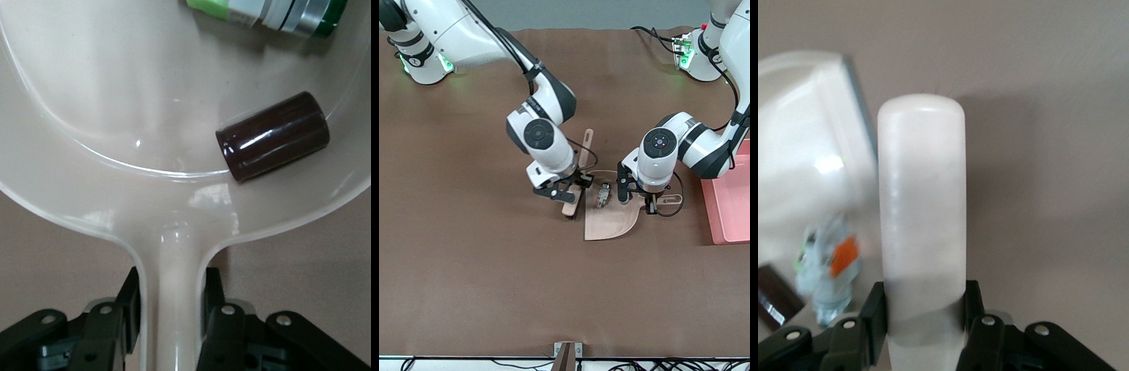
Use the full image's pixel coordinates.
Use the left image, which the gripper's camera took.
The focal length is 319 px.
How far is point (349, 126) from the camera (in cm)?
16.7
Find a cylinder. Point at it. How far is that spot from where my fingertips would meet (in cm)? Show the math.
Where the fingertips would meet: pixel (174, 298), depth ≈ 16.4 cm
Cylinder: pixel (272, 135), depth ≈ 17.5 cm
Forward = object depth - fingertip depth = 17.5 - 16.4 = 1.1 cm
Right of the fingertips ≈ 5.3 cm
Down from the fingertips ≈ -8.6 cm
Distance = sqrt(forward^2 + right^2 + down^2) = sqrt(1.1^2 + 5.3^2 + (-8.6)^2) = 10.2 cm
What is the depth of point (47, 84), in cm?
18.8
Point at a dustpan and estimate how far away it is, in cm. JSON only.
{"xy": [93, 101], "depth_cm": 19.1}
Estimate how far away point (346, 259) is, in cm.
19.8
